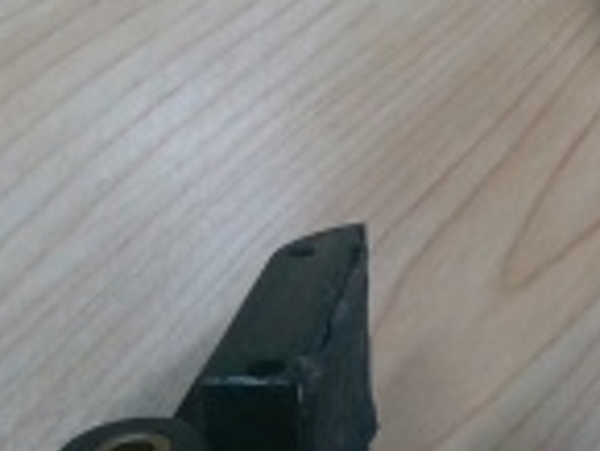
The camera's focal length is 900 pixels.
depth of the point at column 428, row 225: 5 in
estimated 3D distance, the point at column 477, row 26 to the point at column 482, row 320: 2 in
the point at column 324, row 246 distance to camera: 4 in
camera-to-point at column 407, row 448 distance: 4 in
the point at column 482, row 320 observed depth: 5 in
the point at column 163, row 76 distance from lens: 6 in
